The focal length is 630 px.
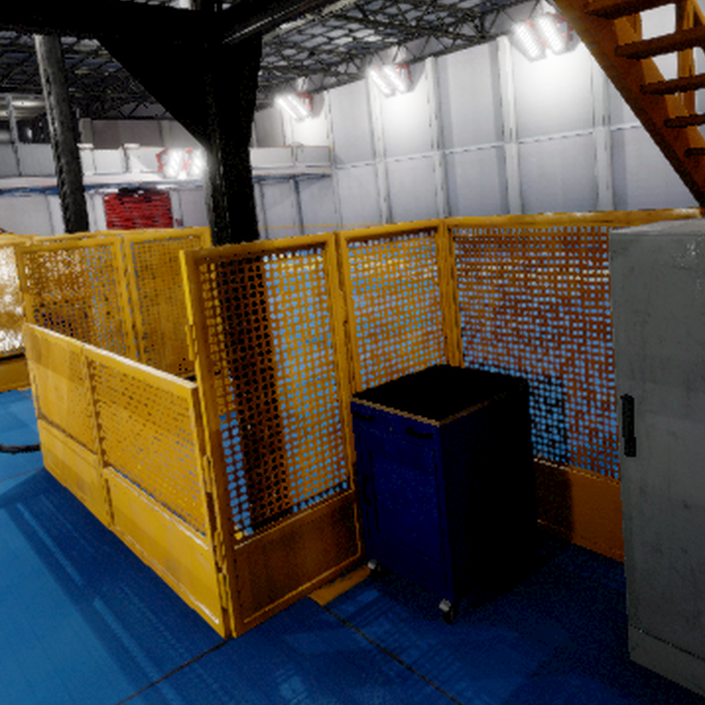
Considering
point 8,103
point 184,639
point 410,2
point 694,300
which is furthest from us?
point 8,103

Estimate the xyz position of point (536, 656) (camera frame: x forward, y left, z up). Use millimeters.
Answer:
(3440, -988, -1575)

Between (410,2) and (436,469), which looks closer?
(436,469)

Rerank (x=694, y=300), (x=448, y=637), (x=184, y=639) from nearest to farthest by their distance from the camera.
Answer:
1. (x=694, y=300)
2. (x=448, y=637)
3. (x=184, y=639)

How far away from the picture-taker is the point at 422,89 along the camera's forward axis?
26.0 metres

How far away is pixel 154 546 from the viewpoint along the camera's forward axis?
4.86 metres

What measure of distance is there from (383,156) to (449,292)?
84.2 ft

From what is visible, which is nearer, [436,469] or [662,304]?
[662,304]

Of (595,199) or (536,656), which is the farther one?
(595,199)

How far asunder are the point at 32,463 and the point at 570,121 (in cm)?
1957

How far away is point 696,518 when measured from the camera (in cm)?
275

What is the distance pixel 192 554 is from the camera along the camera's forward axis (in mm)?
4283

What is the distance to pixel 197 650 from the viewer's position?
3999mm

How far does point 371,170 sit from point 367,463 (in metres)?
27.6

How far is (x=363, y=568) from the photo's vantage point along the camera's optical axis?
4.49 m

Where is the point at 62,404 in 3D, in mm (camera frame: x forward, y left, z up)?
(6245, 2542, -410)

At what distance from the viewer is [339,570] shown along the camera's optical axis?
14.6 ft

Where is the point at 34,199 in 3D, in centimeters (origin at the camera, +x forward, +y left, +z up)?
(3584, 1667, 841)

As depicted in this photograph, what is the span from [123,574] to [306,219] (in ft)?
106

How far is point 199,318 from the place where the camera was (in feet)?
11.8

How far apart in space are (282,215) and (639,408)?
36232mm

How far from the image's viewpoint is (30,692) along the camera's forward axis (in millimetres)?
3932

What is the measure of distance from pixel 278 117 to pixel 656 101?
34.7 metres
